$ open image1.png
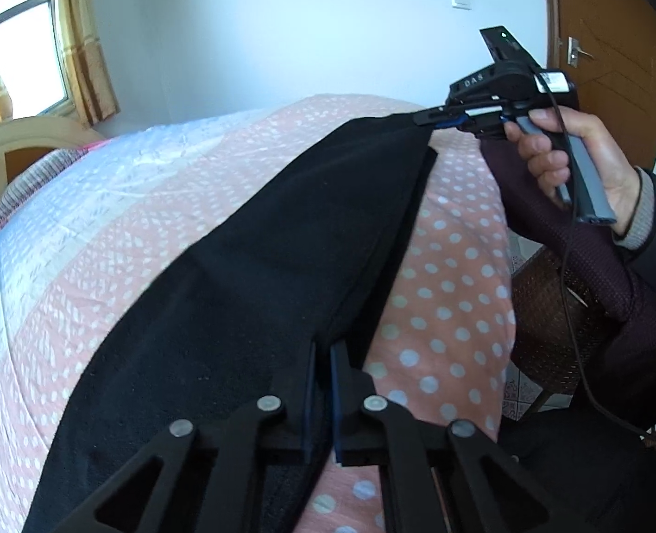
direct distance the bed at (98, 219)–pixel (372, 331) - 44.9 cm
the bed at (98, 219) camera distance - 34.0 cm
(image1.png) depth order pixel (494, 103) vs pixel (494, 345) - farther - pixel (494, 103)
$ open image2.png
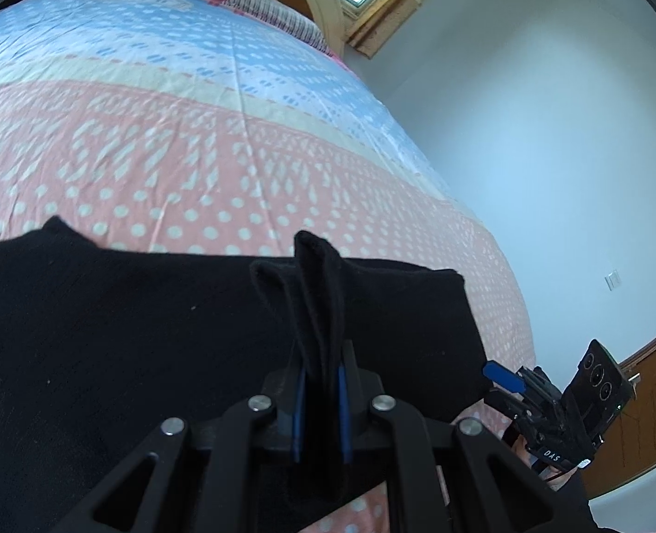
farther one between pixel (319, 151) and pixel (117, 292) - pixel (319, 151)
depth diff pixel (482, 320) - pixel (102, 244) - 25.7 cm
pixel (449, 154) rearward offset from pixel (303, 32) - 57.0 cm
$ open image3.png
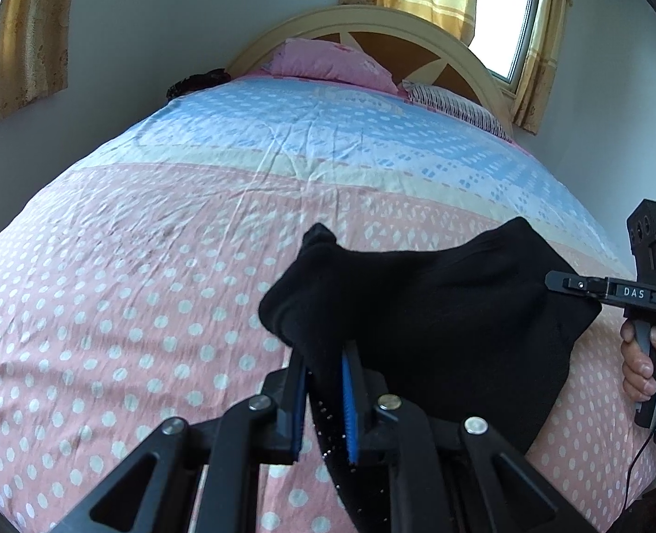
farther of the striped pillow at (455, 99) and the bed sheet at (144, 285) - the striped pillow
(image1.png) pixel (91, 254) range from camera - 27.0 cm
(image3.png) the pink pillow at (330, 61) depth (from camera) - 105.1 cm
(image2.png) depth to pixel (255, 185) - 23.5 cm
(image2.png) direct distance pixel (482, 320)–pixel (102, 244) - 45.5 cm
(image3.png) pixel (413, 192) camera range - 36.2 cm
